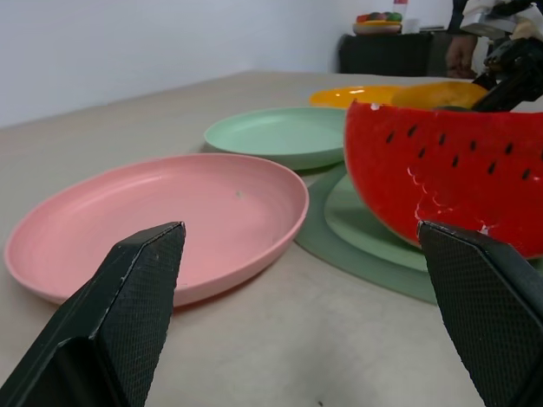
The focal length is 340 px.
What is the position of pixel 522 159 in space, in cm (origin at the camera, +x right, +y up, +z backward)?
(12.3, 2.2, -16.6)

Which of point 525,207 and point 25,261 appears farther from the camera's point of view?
point 25,261

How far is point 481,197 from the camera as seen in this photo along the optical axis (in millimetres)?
177

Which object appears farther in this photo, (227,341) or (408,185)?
(408,185)

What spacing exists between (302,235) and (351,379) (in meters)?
0.106

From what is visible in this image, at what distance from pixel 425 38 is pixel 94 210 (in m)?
1.164

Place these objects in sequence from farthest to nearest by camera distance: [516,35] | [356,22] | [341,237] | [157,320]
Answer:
[356,22] > [516,35] > [341,237] > [157,320]

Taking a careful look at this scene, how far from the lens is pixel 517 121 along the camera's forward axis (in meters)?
0.168

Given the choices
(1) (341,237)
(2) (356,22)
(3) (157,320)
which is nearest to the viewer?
(3) (157,320)

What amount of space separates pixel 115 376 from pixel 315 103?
504 millimetres

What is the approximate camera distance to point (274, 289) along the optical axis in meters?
0.187

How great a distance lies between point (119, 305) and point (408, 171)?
0.580ft

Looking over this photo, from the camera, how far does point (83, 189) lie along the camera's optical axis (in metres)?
0.281

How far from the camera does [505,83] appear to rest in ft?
1.015

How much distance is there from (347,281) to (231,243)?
0.262ft

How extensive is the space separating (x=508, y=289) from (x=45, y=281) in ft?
0.697

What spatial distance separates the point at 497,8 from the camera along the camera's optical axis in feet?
1.049

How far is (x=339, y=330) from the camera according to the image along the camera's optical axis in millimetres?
159

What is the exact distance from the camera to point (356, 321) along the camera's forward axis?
0.163m

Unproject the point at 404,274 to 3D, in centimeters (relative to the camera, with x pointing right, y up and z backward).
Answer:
(7.3, -3.9, -18.6)

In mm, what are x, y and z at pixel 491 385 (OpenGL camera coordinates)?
(45, -37, -68)

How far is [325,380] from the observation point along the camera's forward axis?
0.137 metres

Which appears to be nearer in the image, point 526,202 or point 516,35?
point 526,202
